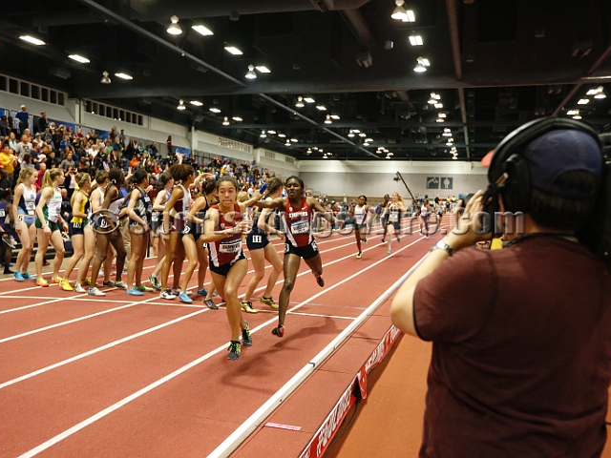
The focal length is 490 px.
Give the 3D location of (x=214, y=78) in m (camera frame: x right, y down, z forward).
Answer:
(-3.54, -5.83, 19.19)

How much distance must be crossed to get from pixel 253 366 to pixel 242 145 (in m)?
38.1

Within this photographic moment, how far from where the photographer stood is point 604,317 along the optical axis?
123 cm

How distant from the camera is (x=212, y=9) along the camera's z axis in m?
11.8

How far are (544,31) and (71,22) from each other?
12604 mm

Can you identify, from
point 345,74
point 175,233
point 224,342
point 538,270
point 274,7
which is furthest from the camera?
point 345,74

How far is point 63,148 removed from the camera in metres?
17.7

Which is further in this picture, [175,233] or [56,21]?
[56,21]

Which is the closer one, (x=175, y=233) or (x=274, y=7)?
(x=175, y=233)

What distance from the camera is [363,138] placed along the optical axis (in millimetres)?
40125

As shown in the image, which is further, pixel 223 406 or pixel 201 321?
pixel 201 321

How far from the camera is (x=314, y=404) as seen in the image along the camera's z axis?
14.0 feet

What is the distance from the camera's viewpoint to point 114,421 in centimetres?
402

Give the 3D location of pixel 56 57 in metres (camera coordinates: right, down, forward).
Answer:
(-9.11, -6.27, 18.11)

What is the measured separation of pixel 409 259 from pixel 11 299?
37.3 ft

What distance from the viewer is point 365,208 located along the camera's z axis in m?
18.8

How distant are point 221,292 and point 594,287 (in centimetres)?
509

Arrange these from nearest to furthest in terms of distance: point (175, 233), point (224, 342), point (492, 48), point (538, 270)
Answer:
point (538, 270), point (224, 342), point (175, 233), point (492, 48)

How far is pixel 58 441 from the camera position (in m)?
3.69

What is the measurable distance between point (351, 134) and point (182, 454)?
35.1 meters

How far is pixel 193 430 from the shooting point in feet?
12.6

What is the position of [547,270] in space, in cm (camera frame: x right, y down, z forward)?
(58, 10, 119)

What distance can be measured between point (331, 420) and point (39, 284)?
7958mm
